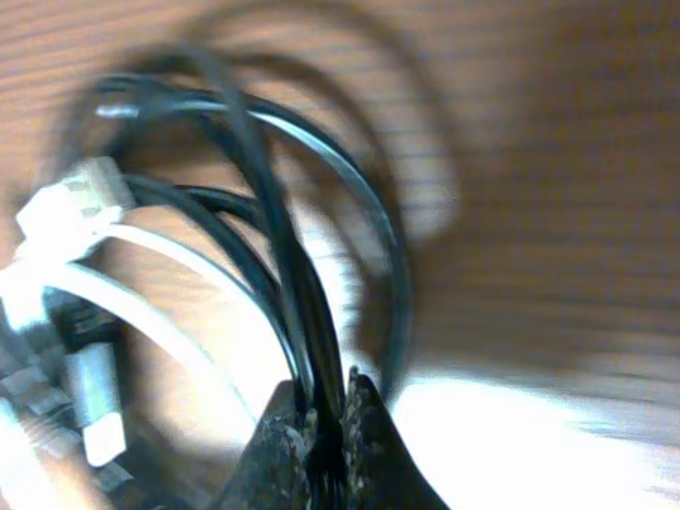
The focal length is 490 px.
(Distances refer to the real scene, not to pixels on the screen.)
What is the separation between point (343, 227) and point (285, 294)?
2.2 cm

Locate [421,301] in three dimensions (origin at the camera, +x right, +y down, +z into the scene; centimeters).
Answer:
(1.7, 1.0, 10.2)

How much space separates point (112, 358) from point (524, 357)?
0.348 feet

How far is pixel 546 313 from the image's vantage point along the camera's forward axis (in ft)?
0.305

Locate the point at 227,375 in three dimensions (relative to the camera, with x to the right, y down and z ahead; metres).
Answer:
(-0.028, 0.029, 0.118)

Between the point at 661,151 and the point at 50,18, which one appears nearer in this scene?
the point at 661,151

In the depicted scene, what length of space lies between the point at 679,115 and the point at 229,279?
87mm

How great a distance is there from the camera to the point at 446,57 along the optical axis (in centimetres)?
8.9

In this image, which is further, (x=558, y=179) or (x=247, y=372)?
(x=247, y=372)

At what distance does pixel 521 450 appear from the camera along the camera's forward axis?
10.1cm

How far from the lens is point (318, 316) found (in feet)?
0.301

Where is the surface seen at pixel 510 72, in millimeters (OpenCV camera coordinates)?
(29, -31, 86)

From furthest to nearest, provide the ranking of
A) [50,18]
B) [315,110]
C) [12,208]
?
[12,208], [50,18], [315,110]

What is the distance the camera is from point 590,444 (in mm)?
96

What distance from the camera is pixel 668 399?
0.089 metres

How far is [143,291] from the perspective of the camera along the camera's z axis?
0.396ft

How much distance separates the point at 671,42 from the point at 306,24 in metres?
0.062

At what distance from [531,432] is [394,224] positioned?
0.050 metres

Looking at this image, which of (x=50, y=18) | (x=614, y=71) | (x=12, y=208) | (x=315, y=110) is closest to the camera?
(x=614, y=71)

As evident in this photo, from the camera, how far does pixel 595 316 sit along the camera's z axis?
90 mm

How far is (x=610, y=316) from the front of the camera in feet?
0.292

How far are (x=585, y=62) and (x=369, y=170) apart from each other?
0.135ft

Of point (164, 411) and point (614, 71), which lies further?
point (164, 411)
